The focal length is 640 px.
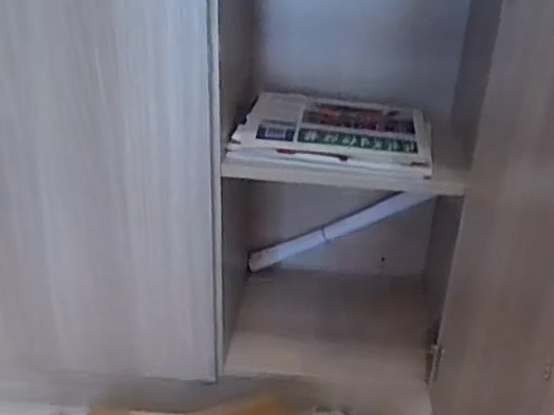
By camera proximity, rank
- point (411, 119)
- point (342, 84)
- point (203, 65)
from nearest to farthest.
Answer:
1. point (203, 65)
2. point (411, 119)
3. point (342, 84)

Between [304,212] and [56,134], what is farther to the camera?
[304,212]

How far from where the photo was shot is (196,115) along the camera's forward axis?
849 mm

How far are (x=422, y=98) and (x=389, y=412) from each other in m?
0.64

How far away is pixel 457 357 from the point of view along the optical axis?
2.902 ft

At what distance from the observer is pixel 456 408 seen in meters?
0.89

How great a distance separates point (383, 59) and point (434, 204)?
0.29 metres

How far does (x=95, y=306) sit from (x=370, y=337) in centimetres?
57.5

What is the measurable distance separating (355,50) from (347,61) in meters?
0.03

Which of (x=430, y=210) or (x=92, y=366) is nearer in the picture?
(x=92, y=366)

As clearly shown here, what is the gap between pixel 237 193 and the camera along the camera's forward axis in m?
1.23

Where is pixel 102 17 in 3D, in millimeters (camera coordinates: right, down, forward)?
(-215, -236, 805)

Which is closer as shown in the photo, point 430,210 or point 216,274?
point 216,274

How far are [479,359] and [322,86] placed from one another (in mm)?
616

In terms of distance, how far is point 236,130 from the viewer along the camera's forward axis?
95.8 cm

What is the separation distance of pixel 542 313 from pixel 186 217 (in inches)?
20.59

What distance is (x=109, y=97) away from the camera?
2.792 ft

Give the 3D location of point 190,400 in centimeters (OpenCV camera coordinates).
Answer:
(-14.7, 33.1, 110.9)

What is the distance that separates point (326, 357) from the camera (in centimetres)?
132.4

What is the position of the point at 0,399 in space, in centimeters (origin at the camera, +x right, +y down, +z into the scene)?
(-49.0, 34.3, 118.3)

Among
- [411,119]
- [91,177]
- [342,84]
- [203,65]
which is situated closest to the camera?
[203,65]

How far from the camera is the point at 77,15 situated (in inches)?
31.78

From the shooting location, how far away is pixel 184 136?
869 mm
